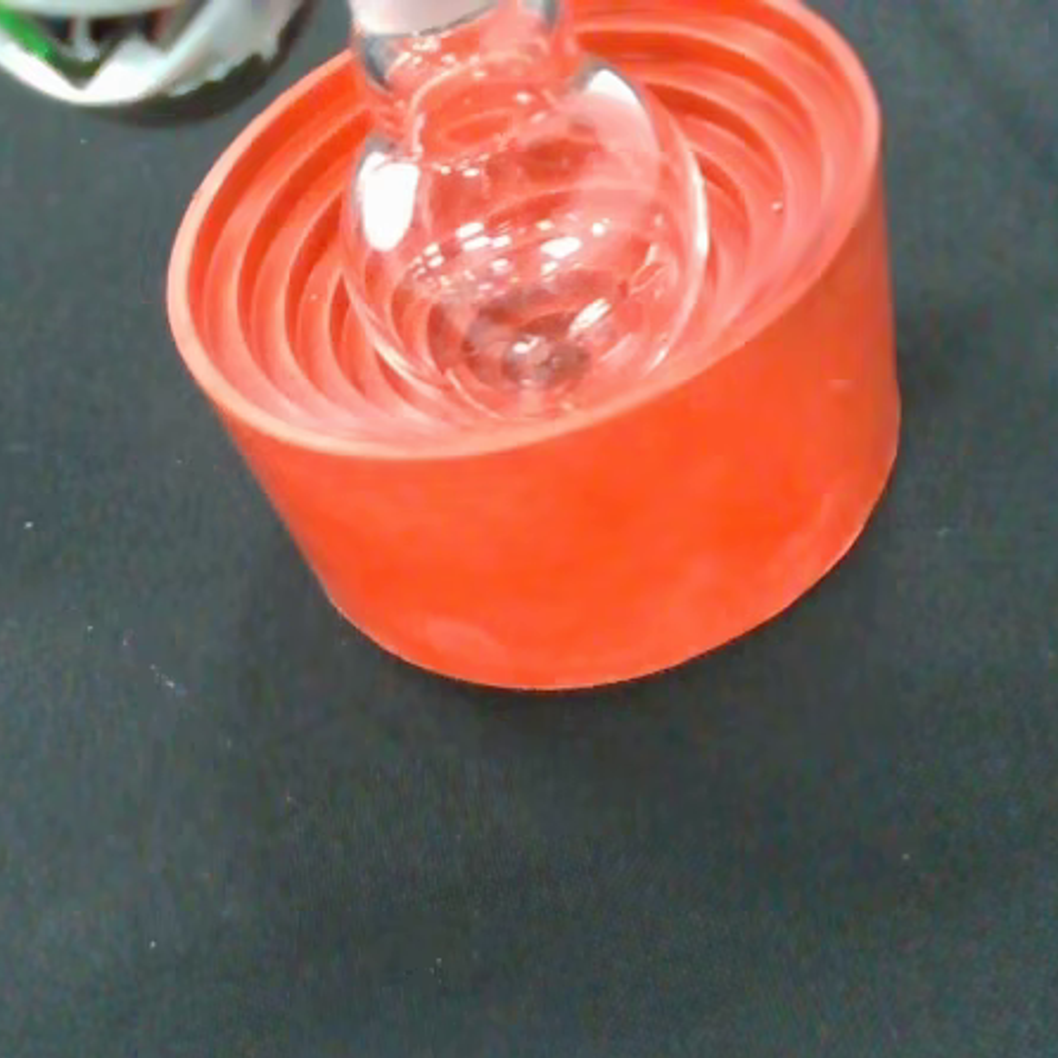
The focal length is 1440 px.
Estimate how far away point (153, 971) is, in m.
0.19
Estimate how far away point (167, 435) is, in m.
0.25
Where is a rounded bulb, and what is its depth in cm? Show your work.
Position in the image: (523, 224)
Edge pixels: (345, 208), (705, 208)
Apparent size = 705 - 345 = 360 px
Physical size ≈ 4.8 cm
Depth = focal length * physical size / apparent size = 1440 * 4.8 / 360 = 19.2 cm
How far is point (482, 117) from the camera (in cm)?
17.8
